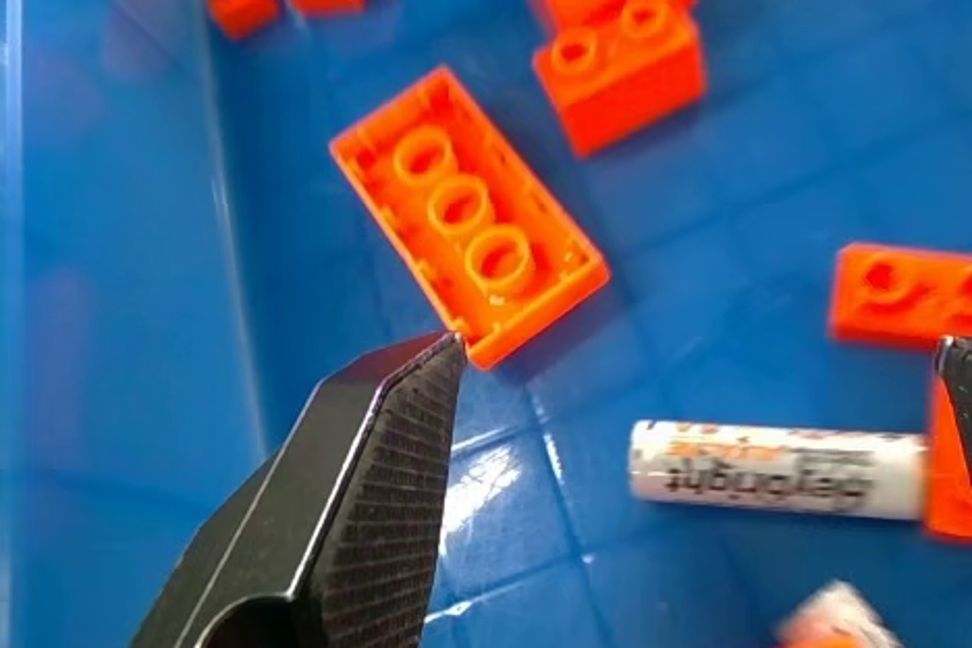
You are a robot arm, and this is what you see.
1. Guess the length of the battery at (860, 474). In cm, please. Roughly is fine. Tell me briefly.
close to 5 cm
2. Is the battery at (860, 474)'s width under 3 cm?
yes
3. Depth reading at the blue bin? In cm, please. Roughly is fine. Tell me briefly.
Depth: 19 cm.
